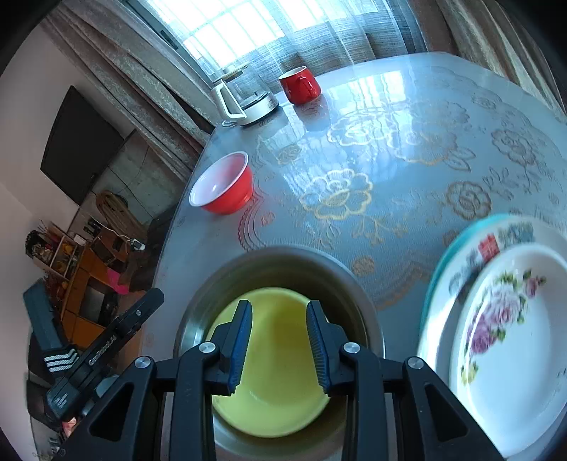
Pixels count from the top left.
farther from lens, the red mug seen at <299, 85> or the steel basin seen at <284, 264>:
The red mug.
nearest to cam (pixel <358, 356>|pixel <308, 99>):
Pixel <358, 356>.
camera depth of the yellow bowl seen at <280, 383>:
0.156 meters.
